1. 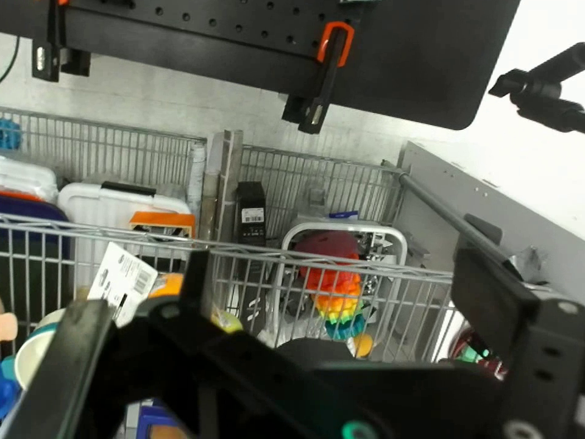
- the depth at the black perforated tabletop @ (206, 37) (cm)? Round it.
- 43 cm
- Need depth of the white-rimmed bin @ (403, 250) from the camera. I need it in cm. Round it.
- 111 cm
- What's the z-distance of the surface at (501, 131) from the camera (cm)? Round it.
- 126 cm
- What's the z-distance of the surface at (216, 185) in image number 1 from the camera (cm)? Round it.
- 113 cm
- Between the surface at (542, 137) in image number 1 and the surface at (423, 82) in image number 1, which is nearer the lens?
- the surface at (423, 82) in image number 1
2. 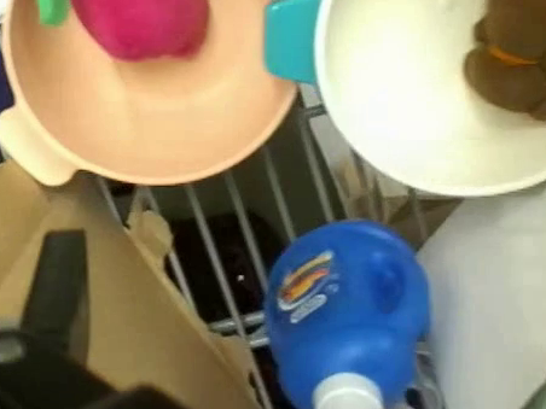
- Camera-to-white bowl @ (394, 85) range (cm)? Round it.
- 38 cm
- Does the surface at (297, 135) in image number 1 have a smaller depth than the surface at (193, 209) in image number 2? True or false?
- false
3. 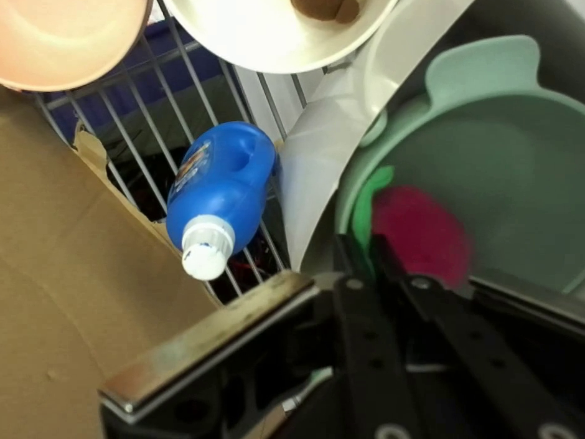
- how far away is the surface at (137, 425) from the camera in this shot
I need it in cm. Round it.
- 8 cm
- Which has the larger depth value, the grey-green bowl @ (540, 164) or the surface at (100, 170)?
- the surface at (100, 170)
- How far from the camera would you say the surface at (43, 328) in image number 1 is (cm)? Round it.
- 53 cm
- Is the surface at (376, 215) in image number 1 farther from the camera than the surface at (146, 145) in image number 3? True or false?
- true
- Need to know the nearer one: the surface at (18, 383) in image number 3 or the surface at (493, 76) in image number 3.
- the surface at (493, 76) in image number 3
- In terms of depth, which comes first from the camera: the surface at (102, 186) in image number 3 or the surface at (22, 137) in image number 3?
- the surface at (22, 137) in image number 3
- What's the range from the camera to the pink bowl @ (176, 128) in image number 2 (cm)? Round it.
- 38 cm
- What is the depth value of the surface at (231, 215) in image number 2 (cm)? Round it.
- 44 cm
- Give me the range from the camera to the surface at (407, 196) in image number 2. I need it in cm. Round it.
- 43 cm
